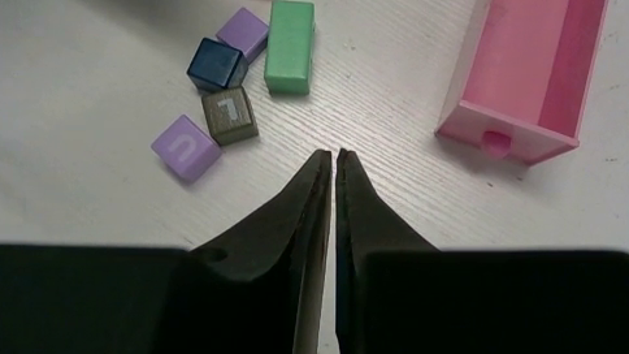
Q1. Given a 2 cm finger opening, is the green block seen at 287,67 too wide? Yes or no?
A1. yes

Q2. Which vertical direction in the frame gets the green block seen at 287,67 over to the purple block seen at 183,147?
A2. down

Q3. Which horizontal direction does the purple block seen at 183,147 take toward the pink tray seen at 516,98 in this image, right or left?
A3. right

